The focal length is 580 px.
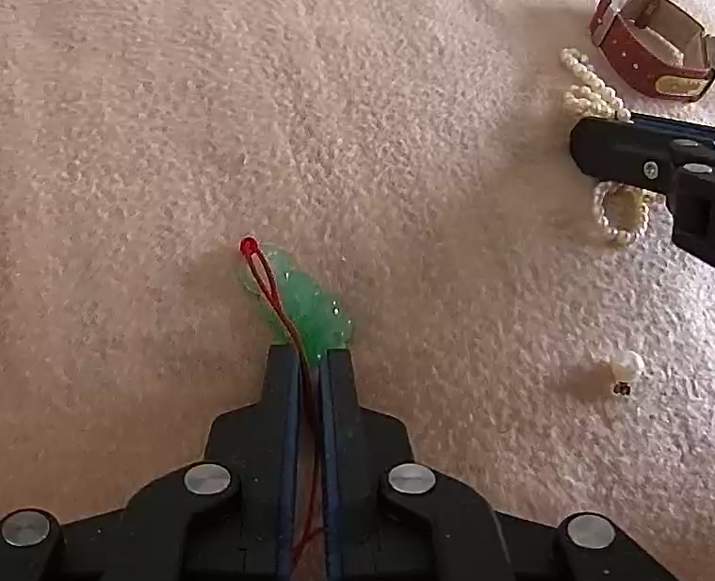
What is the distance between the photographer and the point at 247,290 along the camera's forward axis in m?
0.131

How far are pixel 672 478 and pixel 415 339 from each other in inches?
3.22

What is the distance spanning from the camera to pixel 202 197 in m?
0.138

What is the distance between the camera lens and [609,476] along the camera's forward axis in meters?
0.131

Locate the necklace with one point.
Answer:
(589, 93)

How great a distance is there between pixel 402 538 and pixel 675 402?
10.8 centimetres

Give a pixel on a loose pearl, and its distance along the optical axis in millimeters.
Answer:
(623, 366), 140 millimeters

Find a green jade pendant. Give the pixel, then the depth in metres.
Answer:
[296, 308], 0.131 metres

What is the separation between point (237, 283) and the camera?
5.18 inches

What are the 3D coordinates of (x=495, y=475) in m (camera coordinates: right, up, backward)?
(0.032, -0.042, -0.126)

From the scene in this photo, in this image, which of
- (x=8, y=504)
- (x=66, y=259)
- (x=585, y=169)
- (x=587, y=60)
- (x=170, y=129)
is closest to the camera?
(x=8, y=504)

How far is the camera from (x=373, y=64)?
16.9 cm

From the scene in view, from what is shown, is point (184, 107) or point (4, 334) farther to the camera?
point (184, 107)

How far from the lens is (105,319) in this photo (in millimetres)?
120

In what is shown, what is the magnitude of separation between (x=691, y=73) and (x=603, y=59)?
3.7 cm

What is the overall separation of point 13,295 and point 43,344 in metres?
0.015

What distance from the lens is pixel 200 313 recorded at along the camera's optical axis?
0.126 metres

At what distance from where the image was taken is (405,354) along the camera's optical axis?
133 mm

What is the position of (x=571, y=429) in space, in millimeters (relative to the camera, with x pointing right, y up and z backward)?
(53, -35, -134)

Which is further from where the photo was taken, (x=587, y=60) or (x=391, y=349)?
(x=587, y=60)
